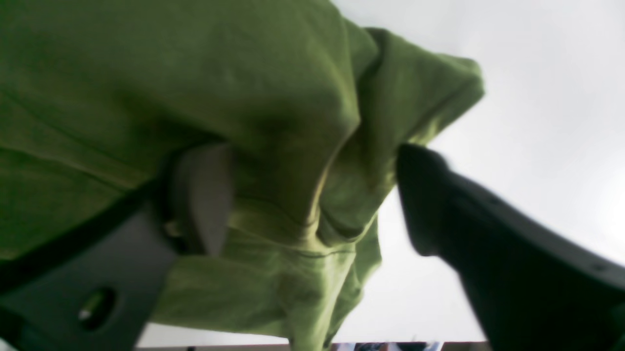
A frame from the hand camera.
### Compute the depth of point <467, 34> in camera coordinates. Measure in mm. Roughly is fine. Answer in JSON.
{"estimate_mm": 165}

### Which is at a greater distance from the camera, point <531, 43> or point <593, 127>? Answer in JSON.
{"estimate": "point <593, 127>"}

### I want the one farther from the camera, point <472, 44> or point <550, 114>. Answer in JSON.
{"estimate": "point <550, 114>"}

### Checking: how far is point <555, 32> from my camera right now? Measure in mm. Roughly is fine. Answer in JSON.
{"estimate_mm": 174}

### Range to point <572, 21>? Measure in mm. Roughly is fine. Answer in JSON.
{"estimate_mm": 173}

